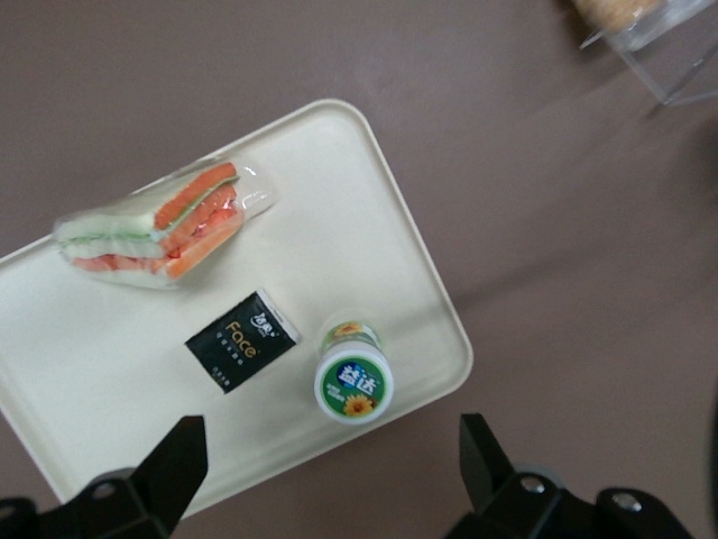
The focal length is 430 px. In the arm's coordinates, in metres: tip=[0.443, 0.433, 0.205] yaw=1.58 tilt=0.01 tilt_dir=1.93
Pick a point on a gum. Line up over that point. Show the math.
Gum: pixel (352, 381)
Where the gripper would land: (351, 301)
Error right in the image ≈ 0.002 m
Error up in the image ≈ -0.039 m
Image right, in the arm's axes = (cos(yaw), sin(yaw)) = (cos(1.58), sin(1.58)) = (-0.009, 1.000)
Image up, in the arm's axes = (-sin(yaw), cos(yaw)) = (-1.000, -0.009)
Move = error right × image right + error up × image up = 0.002 × (-0.009, 1.000) + (-0.039) × (-1.000, -0.009) = (0.039, 0.002) m
New position = tip + move = (0.443, 0.433) + (0.039, 0.002) = (0.482, 0.435) m
Distance to move = √(0.039² + 0.002²) = 0.039 m
Lined up already (within 0.02 m)? 0.039 ≥ 0.02, so no
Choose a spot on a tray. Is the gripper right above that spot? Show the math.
Tray: pixel (337, 201)
Where the gripper would land: (351, 301)
Error right in the image ≈ -0.009 m
Error up in the image ≈ 0.084 m
Image right, in the arm's axes = (cos(yaw), sin(yaw)) = (cos(1.58), sin(1.58)) = (-0.009, 1.000)
Image up, in the arm's axes = (-sin(yaw), cos(yaw)) = (-1.000, -0.009)
Move = error right × image right + error up × image up = -0.009 × (-0.009, 1.000) + 0.084 × (-1.000, -0.009) = (-0.084, -0.010) m
New position = tip + move = (0.443, 0.433) + (-0.084, -0.010) = (0.359, 0.423) m
Distance to move = √((-0.084)² + (-0.010)²) = 0.085 m
Lined up (within 0.02 m)? 0.085 ≥ 0.02, so no
